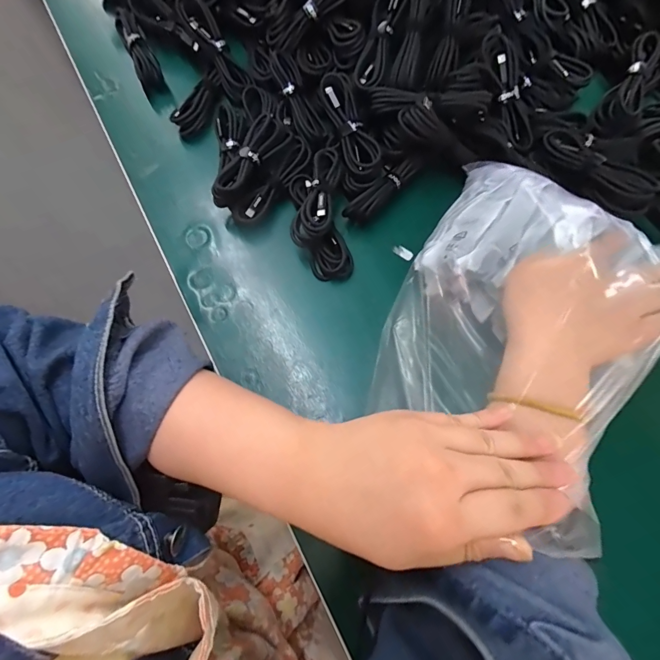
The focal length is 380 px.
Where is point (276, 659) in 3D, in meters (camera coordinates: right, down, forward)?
(-0.040, 0.248, 0.285)

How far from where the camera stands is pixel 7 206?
1.52 meters

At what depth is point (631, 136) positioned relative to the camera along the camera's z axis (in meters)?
0.40

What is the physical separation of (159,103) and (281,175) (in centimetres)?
19.7

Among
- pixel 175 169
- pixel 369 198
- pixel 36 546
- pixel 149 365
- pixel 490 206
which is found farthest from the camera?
pixel 175 169

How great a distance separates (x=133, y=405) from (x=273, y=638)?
0.659ft

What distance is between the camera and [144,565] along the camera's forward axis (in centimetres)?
19.4

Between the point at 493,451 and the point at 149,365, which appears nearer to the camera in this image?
the point at 493,451

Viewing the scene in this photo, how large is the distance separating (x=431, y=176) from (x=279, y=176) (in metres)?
0.16

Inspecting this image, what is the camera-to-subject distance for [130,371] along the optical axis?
22.0 centimetres

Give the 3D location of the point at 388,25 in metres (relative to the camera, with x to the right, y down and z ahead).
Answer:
(0.057, -0.300, 0.372)

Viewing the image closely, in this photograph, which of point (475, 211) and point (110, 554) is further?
point (475, 211)

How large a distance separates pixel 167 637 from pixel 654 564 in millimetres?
553

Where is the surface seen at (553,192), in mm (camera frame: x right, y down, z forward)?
(194, -120, 328)

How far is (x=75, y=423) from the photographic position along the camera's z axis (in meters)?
0.20

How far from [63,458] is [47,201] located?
1761mm

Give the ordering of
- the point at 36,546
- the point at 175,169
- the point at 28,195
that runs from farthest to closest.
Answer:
the point at 28,195 > the point at 175,169 > the point at 36,546

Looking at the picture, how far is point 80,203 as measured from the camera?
1600 mm

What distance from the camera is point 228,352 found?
0.35 meters

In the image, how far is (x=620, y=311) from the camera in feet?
0.85

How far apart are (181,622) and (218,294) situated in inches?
10.17

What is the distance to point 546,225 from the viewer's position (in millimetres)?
318
